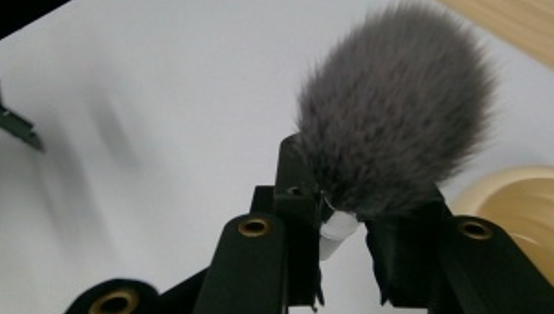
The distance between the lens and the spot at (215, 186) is 342 millimetres.
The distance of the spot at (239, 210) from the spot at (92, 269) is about 129 millimetres.
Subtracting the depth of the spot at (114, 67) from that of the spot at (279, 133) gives -99 millimetres.
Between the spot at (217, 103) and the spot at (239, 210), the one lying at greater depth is the spot at (217, 103).
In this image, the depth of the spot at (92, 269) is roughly 337 millimetres.
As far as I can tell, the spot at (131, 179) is 370 millimetres from the camera.
